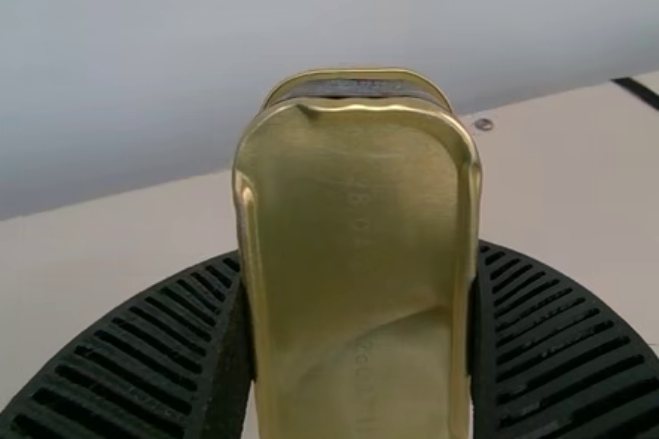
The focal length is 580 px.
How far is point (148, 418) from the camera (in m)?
0.08
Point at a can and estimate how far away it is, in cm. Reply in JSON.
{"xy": [359, 174], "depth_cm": 10.8}
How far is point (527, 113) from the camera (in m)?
0.47
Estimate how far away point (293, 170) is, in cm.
10.6
